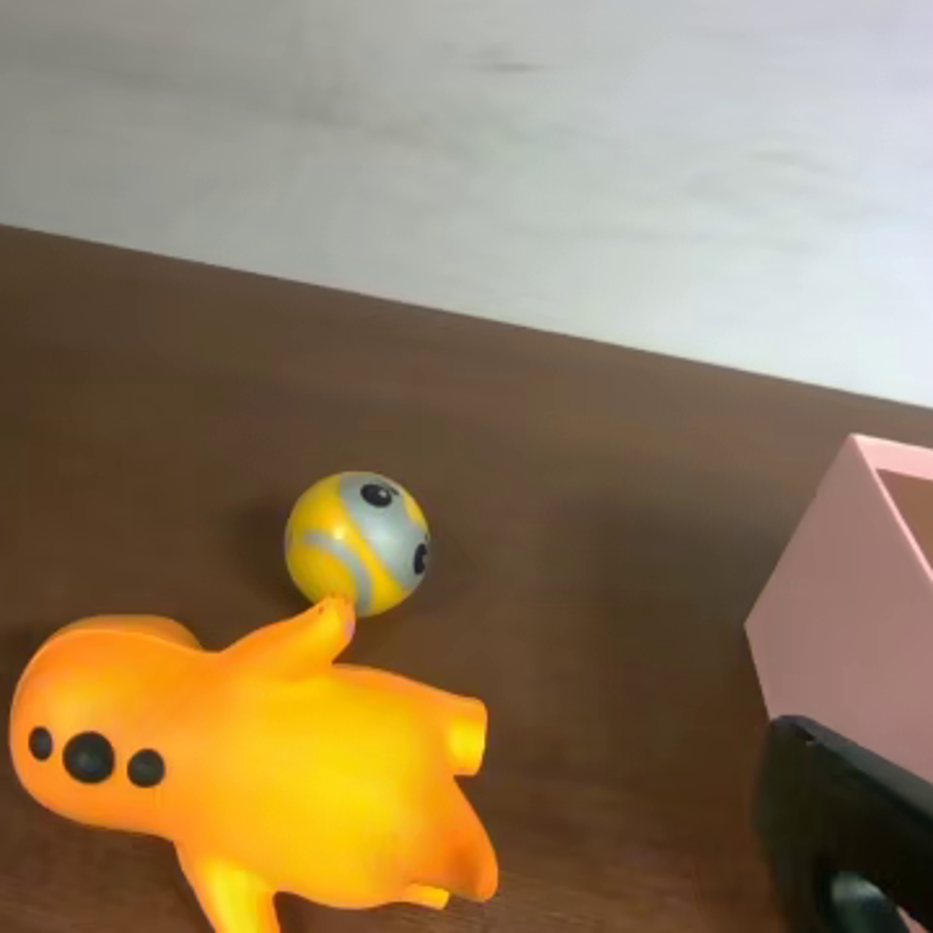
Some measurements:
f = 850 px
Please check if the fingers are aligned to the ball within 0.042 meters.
no
